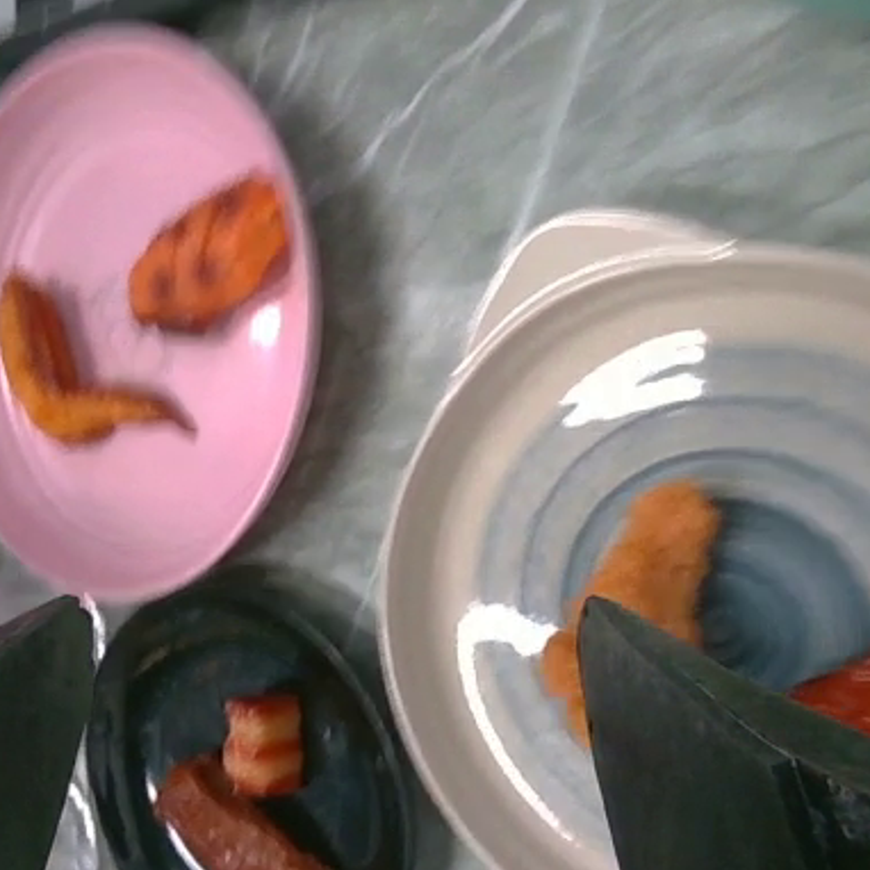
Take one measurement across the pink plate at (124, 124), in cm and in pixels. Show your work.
Actual span ≈ 19.9 cm
Edges: (124, 26), (124, 602)
Span in the image = 602 - 26 = 576 px
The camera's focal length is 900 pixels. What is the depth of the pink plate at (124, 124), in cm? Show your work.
Depth = focal length * actual span / span in the image = 900 * 19.9 / 576 = 31.1 cm
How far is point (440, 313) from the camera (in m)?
0.276
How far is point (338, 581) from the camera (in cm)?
30.6
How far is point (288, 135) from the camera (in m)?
0.301
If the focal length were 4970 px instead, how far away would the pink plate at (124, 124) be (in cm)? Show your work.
Depth = focal length * actual span / span in the image = 4970 * 19.9 / 576 = 171.7 cm
